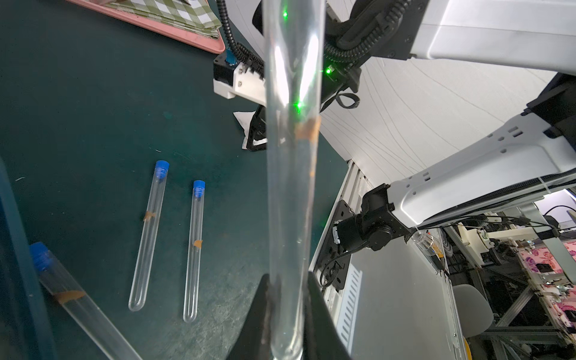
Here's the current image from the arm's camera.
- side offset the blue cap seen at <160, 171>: 161 mm to the left
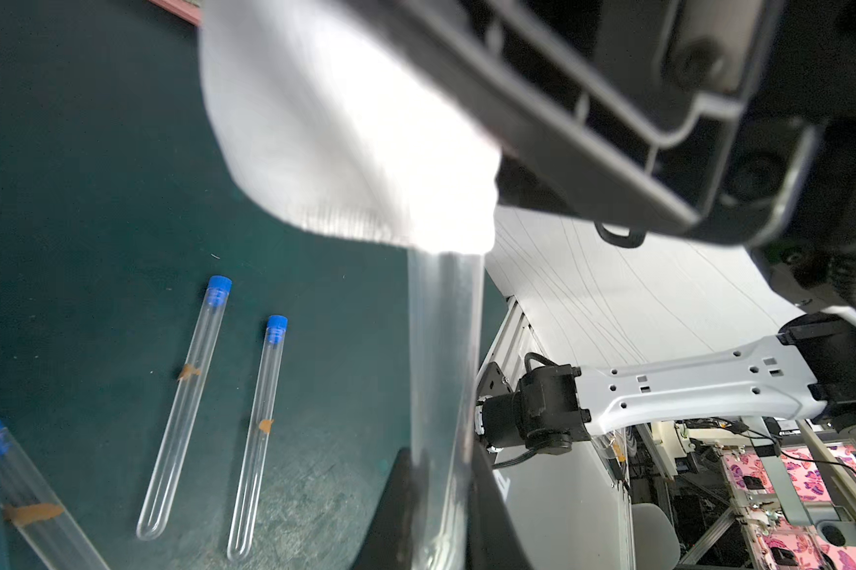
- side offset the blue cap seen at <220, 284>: 168 mm to the left
